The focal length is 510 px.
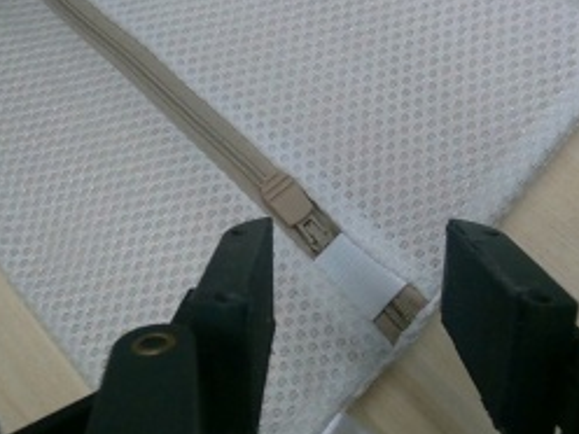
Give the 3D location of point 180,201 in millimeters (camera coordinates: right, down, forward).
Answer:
(-35, -5, 166)

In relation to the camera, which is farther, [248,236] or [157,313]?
[157,313]

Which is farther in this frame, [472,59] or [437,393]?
[472,59]

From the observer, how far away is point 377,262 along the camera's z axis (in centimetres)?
15.0

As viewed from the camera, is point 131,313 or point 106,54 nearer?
point 131,313

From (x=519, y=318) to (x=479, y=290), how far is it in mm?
13

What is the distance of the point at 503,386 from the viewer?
0.235ft

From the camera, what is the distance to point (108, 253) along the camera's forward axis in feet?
0.55

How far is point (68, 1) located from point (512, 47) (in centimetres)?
16.0

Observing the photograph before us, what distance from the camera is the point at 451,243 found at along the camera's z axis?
0.308ft

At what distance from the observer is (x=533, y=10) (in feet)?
0.53

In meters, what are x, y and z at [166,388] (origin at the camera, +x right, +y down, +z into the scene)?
(-0.015, 0.021, 0.061)

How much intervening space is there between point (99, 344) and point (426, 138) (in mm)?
120

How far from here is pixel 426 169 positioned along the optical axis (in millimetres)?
155

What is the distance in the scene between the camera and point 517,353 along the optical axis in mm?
69

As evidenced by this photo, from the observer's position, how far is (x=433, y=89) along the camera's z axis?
0.16m

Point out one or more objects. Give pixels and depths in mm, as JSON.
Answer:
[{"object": "slider", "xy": [297, 208], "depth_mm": 159}]
